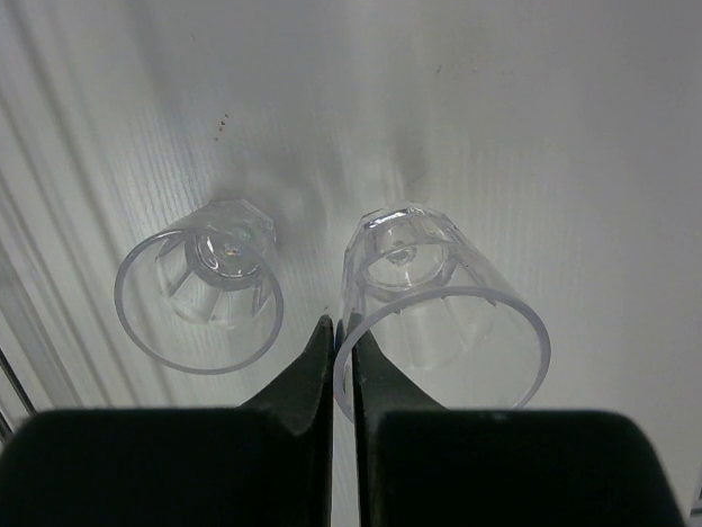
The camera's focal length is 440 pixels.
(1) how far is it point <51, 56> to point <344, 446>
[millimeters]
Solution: The distance is about 211 millimeters.
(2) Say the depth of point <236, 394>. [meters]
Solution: I'd estimate 0.273 meters.
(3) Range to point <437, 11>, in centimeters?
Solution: 19.5 centimeters from the camera.
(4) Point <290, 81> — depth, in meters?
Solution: Somewhere near 0.203 meters.
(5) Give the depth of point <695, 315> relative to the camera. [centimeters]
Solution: Close to 27.1 centimeters.
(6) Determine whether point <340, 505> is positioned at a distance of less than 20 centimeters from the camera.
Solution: yes
